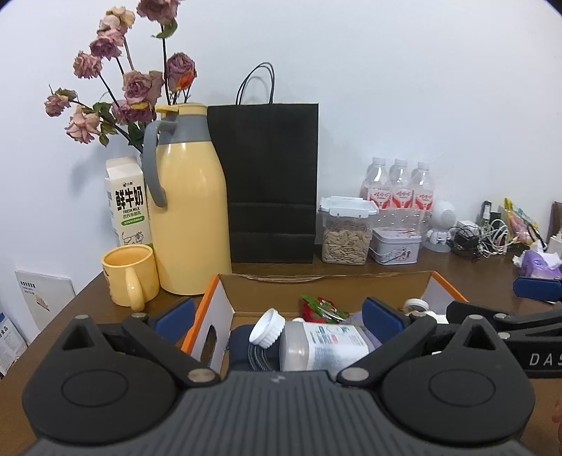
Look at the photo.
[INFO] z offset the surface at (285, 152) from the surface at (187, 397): 437 mm
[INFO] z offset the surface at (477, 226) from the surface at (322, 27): 106 mm
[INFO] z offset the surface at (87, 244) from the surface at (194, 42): 169 mm
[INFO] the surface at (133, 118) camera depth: 382 mm
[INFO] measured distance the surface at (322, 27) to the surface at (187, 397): 702 mm
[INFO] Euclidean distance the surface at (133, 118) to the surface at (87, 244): 498 mm
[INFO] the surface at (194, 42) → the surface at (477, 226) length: 894 mm
